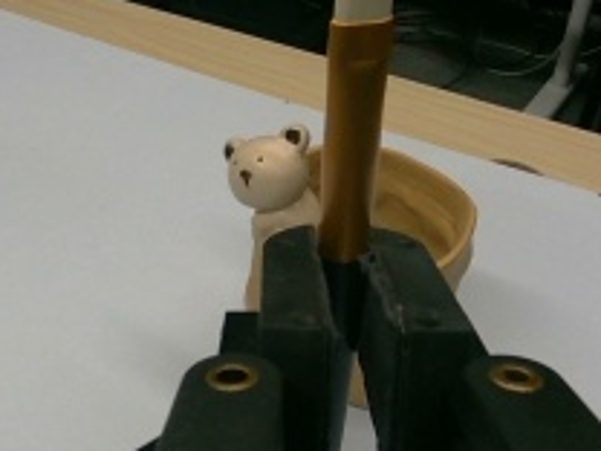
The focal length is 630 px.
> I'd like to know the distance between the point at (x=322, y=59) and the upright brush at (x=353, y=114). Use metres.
0.438
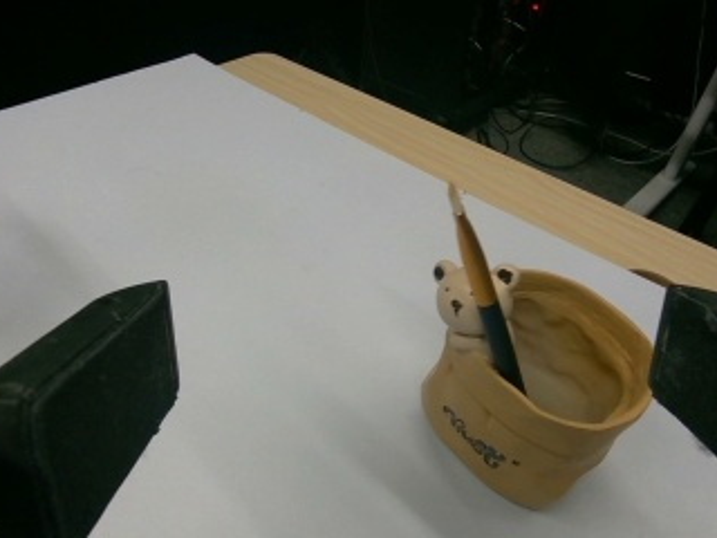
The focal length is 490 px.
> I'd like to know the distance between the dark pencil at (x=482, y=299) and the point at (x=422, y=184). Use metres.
0.247
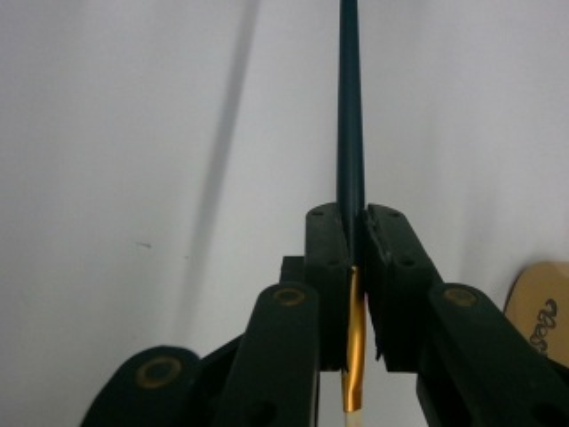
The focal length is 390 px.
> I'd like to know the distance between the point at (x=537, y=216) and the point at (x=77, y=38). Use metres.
0.258
